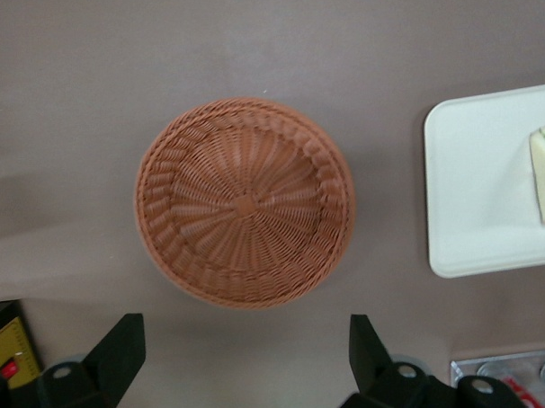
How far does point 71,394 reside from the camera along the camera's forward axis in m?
0.093

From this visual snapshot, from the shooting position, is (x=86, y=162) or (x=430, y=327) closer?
(x=86, y=162)

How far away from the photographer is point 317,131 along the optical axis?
430mm

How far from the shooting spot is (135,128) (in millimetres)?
492

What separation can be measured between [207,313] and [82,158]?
304mm

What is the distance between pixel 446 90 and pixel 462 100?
2.6 centimetres

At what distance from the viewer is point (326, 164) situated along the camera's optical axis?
45.9 cm

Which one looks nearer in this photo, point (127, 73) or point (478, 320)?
point (127, 73)

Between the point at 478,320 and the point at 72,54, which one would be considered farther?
the point at 478,320

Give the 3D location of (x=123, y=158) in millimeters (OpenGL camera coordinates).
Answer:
(-214, 65, -504)

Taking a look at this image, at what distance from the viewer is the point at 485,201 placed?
51.3 cm

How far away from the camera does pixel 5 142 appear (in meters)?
0.500

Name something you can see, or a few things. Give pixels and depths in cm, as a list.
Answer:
- basket [245, 203]: 50.4 cm
- tray [476, 185]: 50.6 cm

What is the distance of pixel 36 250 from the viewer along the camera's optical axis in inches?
21.45

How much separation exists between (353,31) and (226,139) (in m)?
0.220

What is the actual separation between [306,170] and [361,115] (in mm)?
108

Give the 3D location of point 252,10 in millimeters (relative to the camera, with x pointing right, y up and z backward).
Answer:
(-26, 250, -451)

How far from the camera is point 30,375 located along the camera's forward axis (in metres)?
0.571
